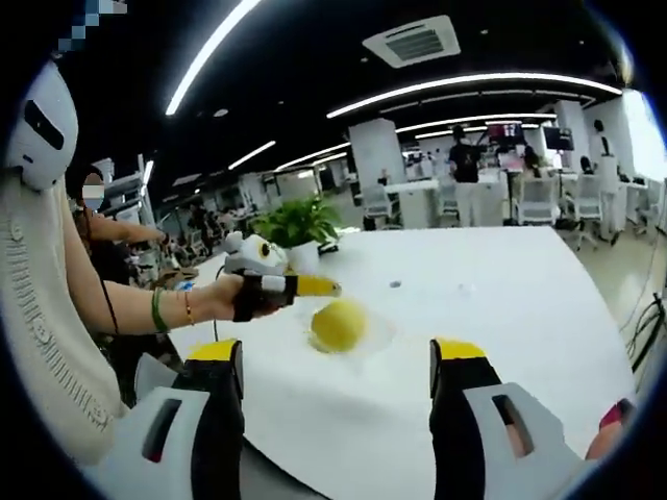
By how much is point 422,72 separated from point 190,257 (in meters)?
6.50

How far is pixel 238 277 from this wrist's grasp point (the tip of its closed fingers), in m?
0.24

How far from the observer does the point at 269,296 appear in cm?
30.5

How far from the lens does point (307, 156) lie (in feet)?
18.75

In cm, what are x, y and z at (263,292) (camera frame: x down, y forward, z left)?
(6.6, 30.0, 10.3)

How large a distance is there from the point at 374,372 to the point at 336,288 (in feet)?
0.73

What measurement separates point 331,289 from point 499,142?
3.45 m

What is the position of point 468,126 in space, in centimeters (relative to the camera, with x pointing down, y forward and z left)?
(-341.8, 475.7, -379.5)

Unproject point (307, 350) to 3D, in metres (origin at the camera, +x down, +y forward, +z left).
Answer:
(0.254, 0.492, 0.066)

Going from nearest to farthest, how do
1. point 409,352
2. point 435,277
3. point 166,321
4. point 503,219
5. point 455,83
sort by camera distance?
point 166,321 < point 409,352 < point 435,277 < point 503,219 < point 455,83

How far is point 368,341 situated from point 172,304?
416 mm

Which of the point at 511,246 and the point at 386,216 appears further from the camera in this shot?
the point at 386,216

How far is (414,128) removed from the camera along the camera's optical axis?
5.37 metres

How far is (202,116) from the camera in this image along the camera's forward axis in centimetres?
277.2

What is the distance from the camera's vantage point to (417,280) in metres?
0.68

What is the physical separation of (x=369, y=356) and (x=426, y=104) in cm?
618.9

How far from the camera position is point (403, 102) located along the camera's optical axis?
4452 mm

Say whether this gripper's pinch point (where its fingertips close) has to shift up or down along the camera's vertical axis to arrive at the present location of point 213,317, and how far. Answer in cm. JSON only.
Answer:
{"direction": "down", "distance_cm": 5.7}

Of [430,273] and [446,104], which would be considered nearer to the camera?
[430,273]

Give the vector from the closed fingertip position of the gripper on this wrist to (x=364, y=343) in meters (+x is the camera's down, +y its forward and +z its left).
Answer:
(0.170, 0.348, -0.056)

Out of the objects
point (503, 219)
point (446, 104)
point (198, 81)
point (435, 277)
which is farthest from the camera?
point (446, 104)

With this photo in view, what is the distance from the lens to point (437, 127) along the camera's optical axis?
515.4 cm

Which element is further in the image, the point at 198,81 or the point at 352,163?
the point at 352,163

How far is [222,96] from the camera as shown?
8.183 feet

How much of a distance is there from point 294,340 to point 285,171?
594.1 centimetres

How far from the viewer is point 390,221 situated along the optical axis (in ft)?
11.71

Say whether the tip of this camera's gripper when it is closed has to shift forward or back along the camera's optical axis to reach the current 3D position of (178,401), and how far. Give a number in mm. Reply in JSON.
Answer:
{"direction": "back", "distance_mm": 79}
